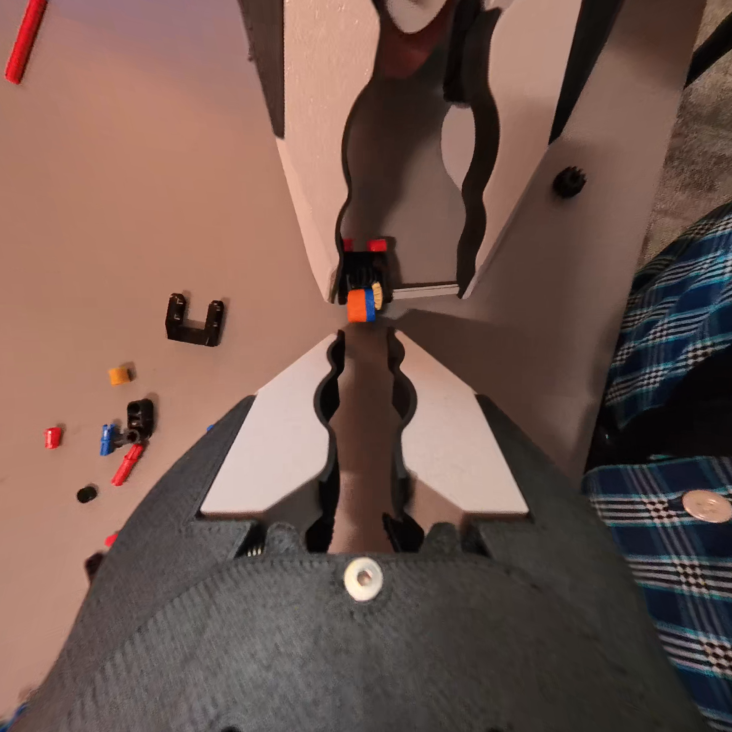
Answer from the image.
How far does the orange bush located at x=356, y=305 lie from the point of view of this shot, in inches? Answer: approx. 5.5 in
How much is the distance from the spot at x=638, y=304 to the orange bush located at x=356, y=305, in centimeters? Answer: approx. 14.1 cm
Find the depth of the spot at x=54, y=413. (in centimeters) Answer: approx. 15.9 cm
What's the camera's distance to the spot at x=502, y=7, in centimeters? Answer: approx. 8.3 cm
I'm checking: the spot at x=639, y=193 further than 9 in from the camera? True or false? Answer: false
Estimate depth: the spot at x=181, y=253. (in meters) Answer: approx. 0.159 m
